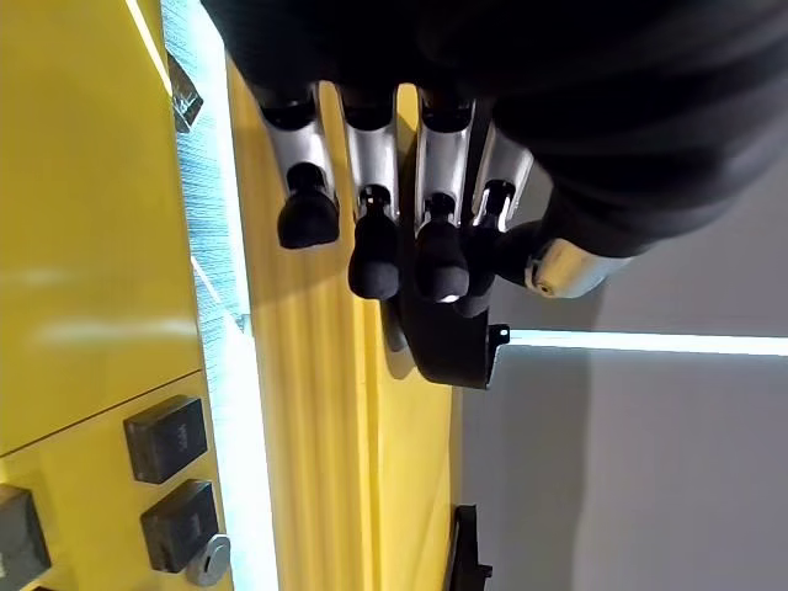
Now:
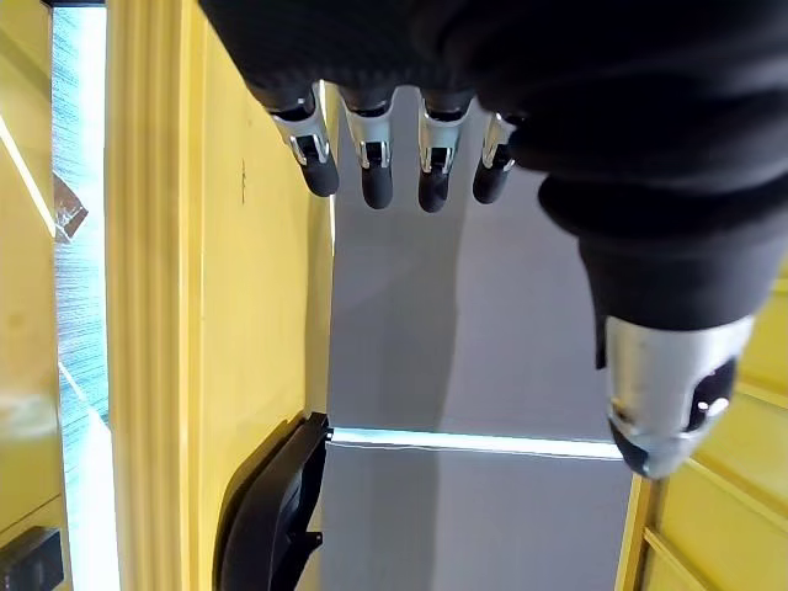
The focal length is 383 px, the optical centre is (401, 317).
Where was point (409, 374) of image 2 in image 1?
hidden
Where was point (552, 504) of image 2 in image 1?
out of view
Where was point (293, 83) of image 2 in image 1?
on the gripper
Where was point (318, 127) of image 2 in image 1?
moved
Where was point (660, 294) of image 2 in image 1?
on the gripper
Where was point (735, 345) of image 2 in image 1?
on the gripper
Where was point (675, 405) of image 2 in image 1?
moved
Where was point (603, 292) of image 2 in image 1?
on the gripper
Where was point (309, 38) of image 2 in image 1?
on the gripper
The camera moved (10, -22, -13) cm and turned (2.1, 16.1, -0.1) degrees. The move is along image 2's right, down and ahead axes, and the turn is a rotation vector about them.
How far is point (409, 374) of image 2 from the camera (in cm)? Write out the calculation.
Same point in image 1: hidden, so can't triangulate
Depth ≈ 84.2 cm
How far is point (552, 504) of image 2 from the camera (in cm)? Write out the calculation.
Same point in image 1: out of view, so can't triangulate
Depth ≈ 84.4 cm
